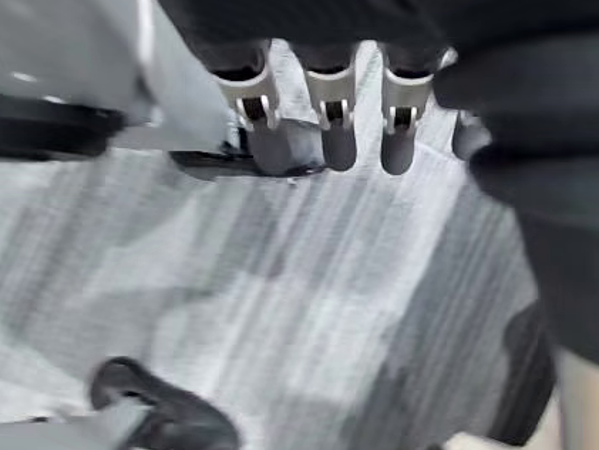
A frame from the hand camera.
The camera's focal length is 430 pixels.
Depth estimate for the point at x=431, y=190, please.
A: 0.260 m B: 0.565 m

B: 0.565 m

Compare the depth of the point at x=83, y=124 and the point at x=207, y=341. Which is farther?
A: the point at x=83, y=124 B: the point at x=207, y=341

B: the point at x=207, y=341

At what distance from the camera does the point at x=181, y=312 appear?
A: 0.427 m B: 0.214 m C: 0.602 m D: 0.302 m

C: 0.602 m

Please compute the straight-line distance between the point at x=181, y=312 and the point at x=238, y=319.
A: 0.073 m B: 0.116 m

A: 0.073 m

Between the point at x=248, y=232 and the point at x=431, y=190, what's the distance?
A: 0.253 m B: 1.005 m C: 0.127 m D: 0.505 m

A: 0.253 m

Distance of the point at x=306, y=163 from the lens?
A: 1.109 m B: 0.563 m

B: 0.563 m

